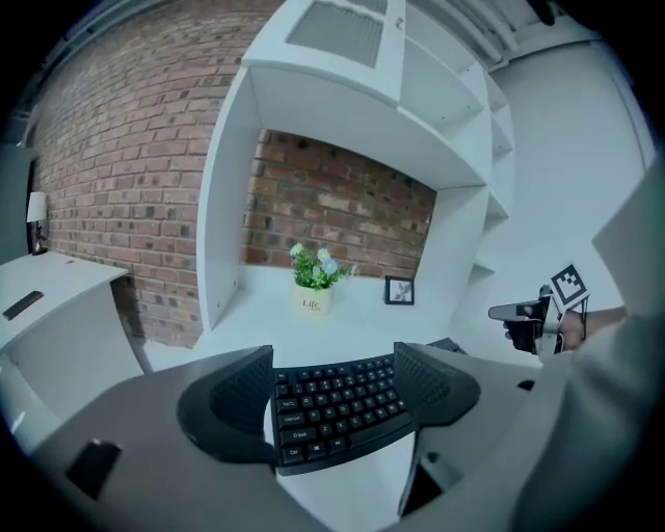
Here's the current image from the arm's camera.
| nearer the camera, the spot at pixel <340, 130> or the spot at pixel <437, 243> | the spot at pixel <340, 130> |
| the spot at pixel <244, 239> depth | 504 mm |
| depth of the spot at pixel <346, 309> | 494 mm |
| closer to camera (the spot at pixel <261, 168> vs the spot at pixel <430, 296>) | the spot at pixel <261, 168> |
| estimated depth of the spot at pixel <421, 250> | 729 mm |
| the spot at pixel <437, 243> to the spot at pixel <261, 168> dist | 710 mm |
